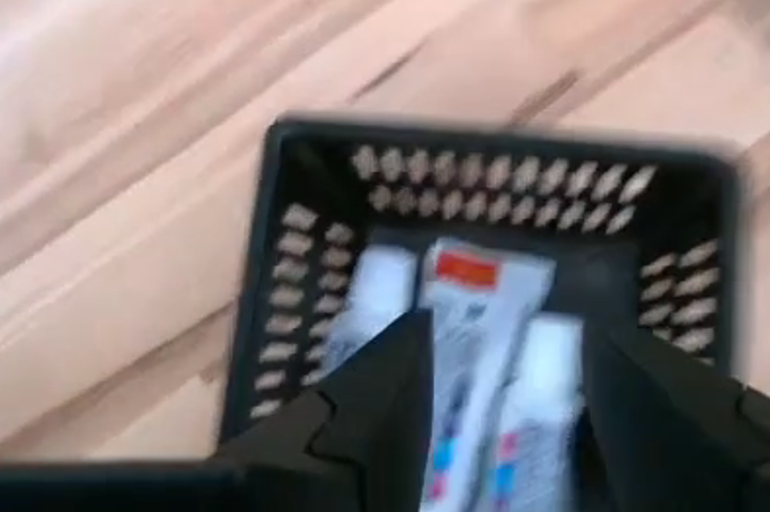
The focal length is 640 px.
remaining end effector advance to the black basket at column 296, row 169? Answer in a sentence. The gripper's remaining advance to be level with the black basket at column 296, row 169 is 0.055 metres.
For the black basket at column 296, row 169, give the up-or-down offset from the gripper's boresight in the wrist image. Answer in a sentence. Looking through the wrist camera, the vertical separation between the gripper's forward line and the black basket at column 296, row 169 is 0.017 metres up.
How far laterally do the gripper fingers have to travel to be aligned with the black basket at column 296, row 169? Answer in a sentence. The lateral move that lines the hand up with the black basket at column 296, row 169 is 0.049 metres to the left.
